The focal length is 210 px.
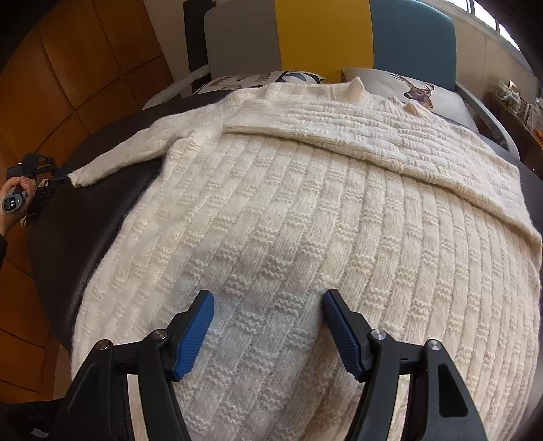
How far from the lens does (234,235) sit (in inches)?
5.64

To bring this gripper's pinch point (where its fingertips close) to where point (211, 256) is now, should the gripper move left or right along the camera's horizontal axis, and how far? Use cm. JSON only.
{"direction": "left", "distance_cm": 3.7}

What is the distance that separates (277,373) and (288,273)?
5.9cm

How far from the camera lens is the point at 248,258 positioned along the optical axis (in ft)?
0.436

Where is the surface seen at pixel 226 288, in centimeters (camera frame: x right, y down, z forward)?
(-2.4, 3.2, 12.4)

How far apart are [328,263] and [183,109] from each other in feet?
1.398

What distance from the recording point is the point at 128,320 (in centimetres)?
11.8

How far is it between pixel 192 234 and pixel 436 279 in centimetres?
17.7

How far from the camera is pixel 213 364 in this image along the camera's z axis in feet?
0.329

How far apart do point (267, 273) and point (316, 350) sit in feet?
0.176

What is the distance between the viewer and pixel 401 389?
2.84 inches

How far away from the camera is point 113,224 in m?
0.198

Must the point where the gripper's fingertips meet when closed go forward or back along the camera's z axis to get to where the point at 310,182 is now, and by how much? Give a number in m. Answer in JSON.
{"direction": "forward", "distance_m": 0.033}

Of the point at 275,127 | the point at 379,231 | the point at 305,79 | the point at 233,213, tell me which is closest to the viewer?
the point at 379,231

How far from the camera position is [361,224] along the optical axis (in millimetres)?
134

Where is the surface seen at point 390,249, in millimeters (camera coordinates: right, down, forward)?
(82, 9, 121)

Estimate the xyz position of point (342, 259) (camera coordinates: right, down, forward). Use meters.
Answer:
(0.048, 0.015, 0.123)

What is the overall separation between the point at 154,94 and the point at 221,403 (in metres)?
1.645

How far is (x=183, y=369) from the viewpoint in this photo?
64 millimetres

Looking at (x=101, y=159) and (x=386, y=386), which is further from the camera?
(x=101, y=159)

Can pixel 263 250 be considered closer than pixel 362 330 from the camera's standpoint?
No

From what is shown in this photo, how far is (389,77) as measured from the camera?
447mm

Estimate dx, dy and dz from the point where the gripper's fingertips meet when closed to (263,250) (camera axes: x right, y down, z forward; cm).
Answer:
(-0.2, -2.8, 0.5)

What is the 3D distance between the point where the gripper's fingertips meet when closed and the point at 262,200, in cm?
7.0

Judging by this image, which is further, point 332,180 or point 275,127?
point 275,127

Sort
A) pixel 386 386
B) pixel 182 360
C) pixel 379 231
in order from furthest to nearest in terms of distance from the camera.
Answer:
pixel 379 231 → pixel 182 360 → pixel 386 386

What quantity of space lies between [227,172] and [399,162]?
6.31 inches
